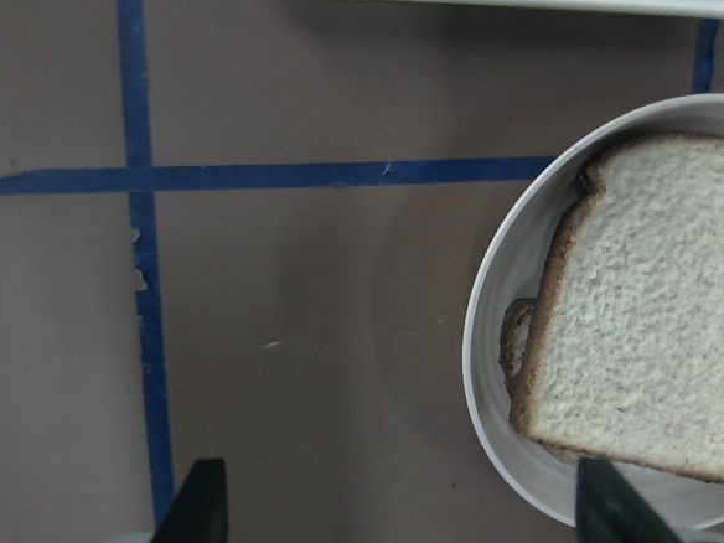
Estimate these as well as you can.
Measured in 3D, the distance from pixel (x=568, y=332) to pixel (x=81, y=187) is 8.0 inches.
Between pixel (x=99, y=401) and pixel (x=663, y=527), the one more in the foreground is pixel (x=663, y=527).
Pixel (x=568, y=332) sits 9.3 inches from the camera.
Taking depth into account, pixel (x=368, y=541) and pixel (x=99, y=401) are 5.6 inches apart.
For pixel (x=368, y=541) versus pixel (x=303, y=166), closer to the camera is pixel (x=303, y=166).
The depth of pixel (x=81, y=187) is 8.9 inches.
The camera is separated from pixel (x=516, y=381) by 9.8 inches.
Measured point to point, pixel (x=303, y=166) and pixel (x=516, y=381) are 5.1 inches apart.
